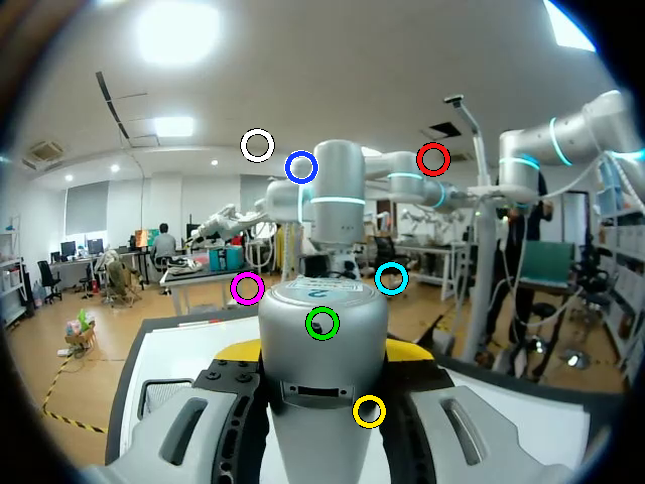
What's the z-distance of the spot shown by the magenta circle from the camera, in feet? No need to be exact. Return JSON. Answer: {"estimate_ft": 12}
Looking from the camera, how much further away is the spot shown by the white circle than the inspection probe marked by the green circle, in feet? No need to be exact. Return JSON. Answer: {"estimate_ft": 11}
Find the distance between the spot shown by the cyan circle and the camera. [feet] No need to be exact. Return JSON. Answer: {"estimate_ft": 11}
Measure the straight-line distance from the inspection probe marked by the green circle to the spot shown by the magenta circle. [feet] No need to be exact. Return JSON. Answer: {"estimate_ft": 13}
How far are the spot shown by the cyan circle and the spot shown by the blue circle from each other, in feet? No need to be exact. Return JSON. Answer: {"estimate_ft": 9}
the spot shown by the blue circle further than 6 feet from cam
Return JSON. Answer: {"estimate": false}
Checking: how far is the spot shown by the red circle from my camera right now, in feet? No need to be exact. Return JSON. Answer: {"estimate_ft": 13}
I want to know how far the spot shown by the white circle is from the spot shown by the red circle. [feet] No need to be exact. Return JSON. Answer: {"estimate_ft": 12}
